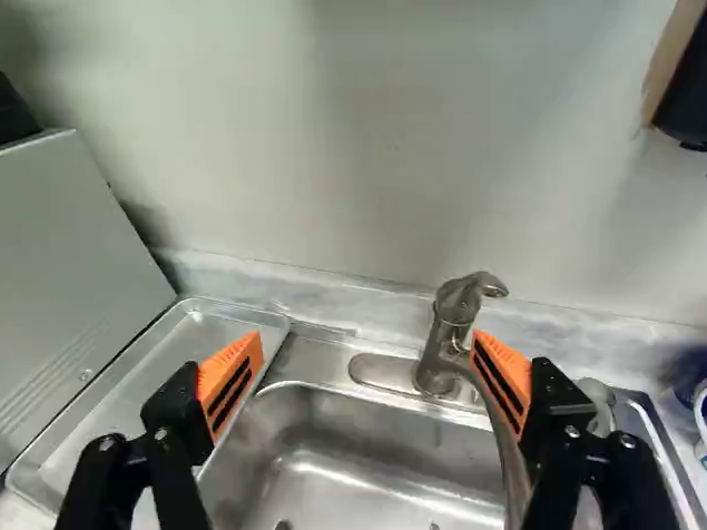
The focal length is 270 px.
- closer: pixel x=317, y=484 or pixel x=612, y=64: Pixel x=612, y=64.
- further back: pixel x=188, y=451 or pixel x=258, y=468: Pixel x=258, y=468.
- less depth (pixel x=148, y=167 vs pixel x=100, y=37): Pixel x=100, y=37.
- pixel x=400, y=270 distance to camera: 0.410 meters.
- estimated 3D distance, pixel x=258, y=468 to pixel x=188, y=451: 0.377 meters.
